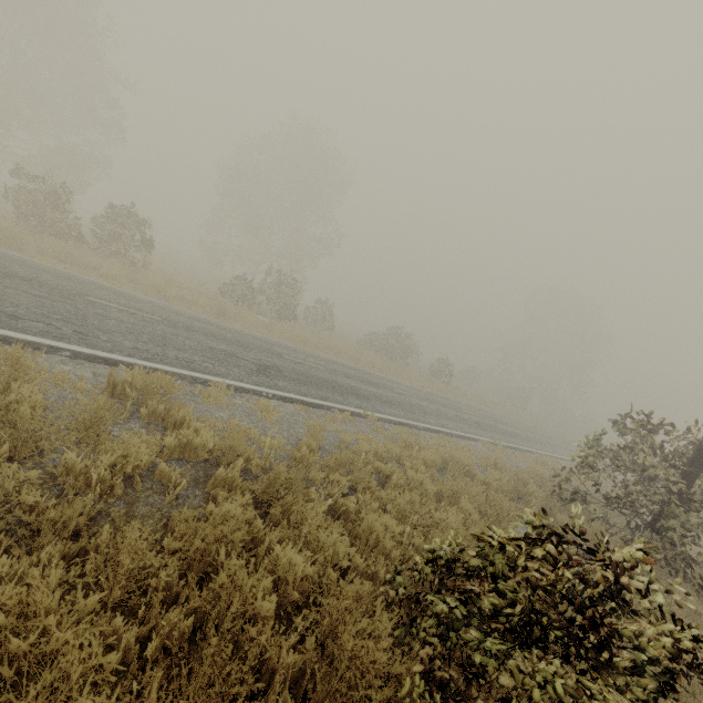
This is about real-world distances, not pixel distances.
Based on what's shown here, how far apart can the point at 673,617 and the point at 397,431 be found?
27.3 feet

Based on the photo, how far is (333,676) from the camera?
268cm

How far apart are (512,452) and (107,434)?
14.8 metres

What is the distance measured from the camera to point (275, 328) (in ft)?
64.3

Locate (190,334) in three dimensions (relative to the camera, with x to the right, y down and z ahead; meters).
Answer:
(-4.46, -0.46, 9.85)

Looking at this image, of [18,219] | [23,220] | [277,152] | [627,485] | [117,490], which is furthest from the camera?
[277,152]

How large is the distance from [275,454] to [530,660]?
4.52 metres

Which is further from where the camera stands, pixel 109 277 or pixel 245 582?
pixel 109 277

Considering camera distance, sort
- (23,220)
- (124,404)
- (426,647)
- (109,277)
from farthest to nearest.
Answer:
(23,220), (109,277), (124,404), (426,647)

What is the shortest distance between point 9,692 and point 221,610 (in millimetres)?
1233

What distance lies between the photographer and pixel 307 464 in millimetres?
5941

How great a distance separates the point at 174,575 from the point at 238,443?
1.99 meters

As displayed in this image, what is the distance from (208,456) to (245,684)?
2884 mm

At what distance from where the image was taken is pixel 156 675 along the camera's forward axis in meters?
2.23

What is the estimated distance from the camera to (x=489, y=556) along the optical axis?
255 cm

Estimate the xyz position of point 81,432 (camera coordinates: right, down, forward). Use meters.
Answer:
(-3.15, 0.94, 4.13)

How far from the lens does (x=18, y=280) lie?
785 centimetres

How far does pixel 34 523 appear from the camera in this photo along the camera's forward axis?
277cm

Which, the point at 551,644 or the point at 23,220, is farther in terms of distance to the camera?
the point at 23,220

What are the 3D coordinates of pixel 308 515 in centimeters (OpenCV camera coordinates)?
(-49, 185, 398)

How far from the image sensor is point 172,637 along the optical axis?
264 cm

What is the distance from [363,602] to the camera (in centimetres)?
325

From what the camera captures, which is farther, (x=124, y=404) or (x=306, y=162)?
(x=306, y=162)
